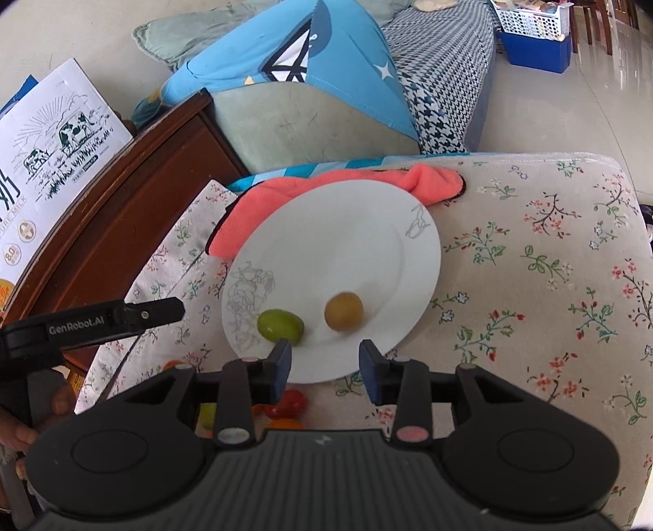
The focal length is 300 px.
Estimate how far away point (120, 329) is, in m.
0.15
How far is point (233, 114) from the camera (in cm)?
43.2
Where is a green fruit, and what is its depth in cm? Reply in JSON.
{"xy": [275, 325], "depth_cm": 22.5}
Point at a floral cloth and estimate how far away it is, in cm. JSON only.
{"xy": [543, 295], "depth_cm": 17.3}
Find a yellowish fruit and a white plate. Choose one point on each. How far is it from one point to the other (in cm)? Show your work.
Yellowish fruit: pixel (343, 312), depth ~ 20.7 cm
White plate: pixel (366, 238), depth ~ 26.6 cm
Offset across the image ~ 6.3 cm
Depth offset = 26.6 - 20.7 = 5.9 cm
Total distance = sqrt(offset across the image**2 + depth offset**2) = sqrt(6.3**2 + 5.9**2) = 8.6 cm
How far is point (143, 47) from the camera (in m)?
0.51
